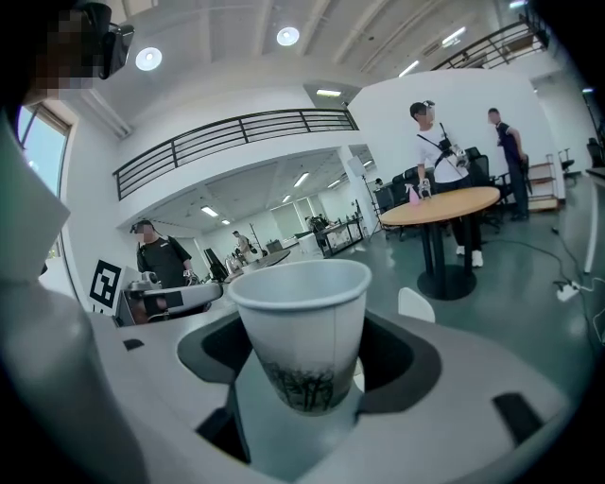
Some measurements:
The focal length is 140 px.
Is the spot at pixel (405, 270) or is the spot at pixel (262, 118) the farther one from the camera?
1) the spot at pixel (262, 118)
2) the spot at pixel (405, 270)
1)
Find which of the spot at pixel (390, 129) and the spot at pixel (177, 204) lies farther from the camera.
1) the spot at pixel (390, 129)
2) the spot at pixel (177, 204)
2)
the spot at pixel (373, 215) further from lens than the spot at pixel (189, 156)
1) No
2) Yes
2)
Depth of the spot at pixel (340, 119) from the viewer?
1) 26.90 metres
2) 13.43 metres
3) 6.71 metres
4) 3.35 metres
4)
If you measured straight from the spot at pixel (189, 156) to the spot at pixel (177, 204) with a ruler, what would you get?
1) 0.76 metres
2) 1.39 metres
2)
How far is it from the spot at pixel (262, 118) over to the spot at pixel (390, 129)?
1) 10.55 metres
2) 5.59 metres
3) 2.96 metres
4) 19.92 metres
3)
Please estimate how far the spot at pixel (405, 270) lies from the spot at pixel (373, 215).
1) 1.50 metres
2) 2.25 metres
2)
